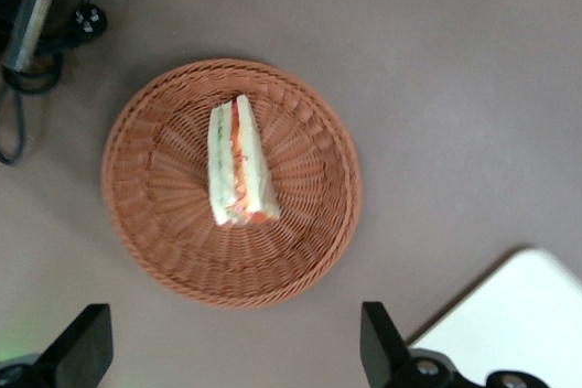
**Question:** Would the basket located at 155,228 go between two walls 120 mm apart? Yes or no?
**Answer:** no

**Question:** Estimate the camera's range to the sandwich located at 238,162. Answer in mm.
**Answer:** approximately 435 mm

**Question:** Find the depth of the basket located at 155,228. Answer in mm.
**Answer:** approximately 532 mm

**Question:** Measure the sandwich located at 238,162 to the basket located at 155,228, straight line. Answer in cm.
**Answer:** approximately 17.2 cm

